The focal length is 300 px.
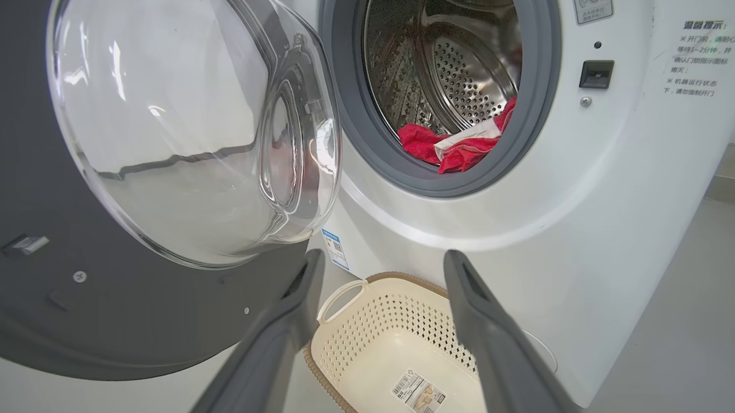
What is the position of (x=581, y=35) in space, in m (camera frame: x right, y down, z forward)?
(0.170, -0.137, 0.232)

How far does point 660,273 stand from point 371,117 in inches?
16.49

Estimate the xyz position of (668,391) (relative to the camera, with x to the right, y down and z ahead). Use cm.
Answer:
(45.9, 28.2, 42.7)

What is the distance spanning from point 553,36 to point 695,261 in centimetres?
70.6

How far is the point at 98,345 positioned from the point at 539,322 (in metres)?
0.449

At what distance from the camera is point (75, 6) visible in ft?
0.566

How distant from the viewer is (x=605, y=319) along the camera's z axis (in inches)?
12.52

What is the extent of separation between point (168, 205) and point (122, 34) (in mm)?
117

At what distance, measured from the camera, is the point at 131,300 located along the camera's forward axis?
0.689ft

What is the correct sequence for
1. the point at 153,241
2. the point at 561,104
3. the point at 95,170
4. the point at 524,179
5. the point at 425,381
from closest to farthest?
the point at 95,170 < the point at 153,241 < the point at 561,104 < the point at 524,179 < the point at 425,381

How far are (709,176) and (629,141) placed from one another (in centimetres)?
5.7

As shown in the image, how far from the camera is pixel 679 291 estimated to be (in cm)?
56.0

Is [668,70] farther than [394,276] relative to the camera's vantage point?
No

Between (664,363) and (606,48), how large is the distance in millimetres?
537

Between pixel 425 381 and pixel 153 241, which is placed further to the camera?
pixel 425 381

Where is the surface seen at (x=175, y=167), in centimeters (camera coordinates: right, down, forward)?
(-14.1, -2.9, 22.1)

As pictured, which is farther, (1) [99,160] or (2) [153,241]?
(2) [153,241]

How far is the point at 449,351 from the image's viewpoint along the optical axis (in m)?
0.525

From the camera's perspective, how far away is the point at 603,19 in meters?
0.218

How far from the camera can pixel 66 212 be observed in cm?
17.6

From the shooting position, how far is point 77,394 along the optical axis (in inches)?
22.80

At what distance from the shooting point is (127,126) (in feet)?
0.653

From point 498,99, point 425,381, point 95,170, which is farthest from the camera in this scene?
point 498,99
